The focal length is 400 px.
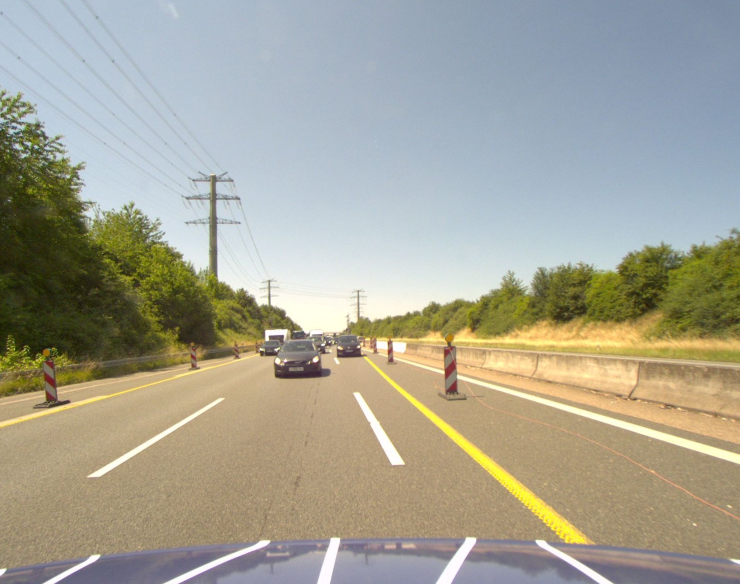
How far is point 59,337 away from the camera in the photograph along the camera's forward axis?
18.6 metres

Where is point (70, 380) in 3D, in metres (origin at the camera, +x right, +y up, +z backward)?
(-12.32, -3.58, -15.01)

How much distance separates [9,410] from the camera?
963cm

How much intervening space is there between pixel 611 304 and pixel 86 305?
48177mm

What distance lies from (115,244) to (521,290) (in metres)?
62.1

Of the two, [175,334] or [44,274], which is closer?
[44,274]

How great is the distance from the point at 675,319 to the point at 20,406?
41687 mm

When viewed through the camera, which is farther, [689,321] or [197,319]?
[197,319]

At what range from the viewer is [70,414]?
8877mm

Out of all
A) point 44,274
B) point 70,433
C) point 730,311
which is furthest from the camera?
point 730,311

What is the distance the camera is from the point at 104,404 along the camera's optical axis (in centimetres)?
1019

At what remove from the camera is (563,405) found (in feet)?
28.4

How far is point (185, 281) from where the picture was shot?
3719 cm

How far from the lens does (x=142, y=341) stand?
83.9 feet

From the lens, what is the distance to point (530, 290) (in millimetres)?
62329

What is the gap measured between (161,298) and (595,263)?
50486mm

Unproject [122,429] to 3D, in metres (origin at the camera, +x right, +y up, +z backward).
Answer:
(-4.86, -2.68, -7.14)

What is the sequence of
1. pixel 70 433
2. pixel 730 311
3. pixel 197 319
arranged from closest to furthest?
pixel 70 433, pixel 730 311, pixel 197 319

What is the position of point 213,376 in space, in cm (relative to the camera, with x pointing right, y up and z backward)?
(-723, -386, -1741)

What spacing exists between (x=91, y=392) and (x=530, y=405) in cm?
1400

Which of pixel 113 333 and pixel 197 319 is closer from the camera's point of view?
pixel 113 333

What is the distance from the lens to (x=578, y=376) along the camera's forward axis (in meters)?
10.7

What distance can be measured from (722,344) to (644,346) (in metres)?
6.36
